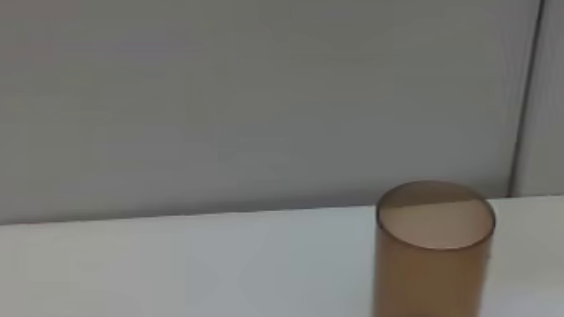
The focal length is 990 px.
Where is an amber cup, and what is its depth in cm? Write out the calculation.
Pixel: (434, 275)
Endpoints: (375, 273), (485, 280)
Size in the image = √((485 − 375)² + (280 − 273)²) = 110 px
Physical size ≈ 6.1 cm
Depth = focal length × physical size ÷ size in the image = 990 × 6.1 ÷ 110 = 54.9 cm
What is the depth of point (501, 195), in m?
0.734
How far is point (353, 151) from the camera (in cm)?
69.7
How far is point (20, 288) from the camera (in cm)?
61.5
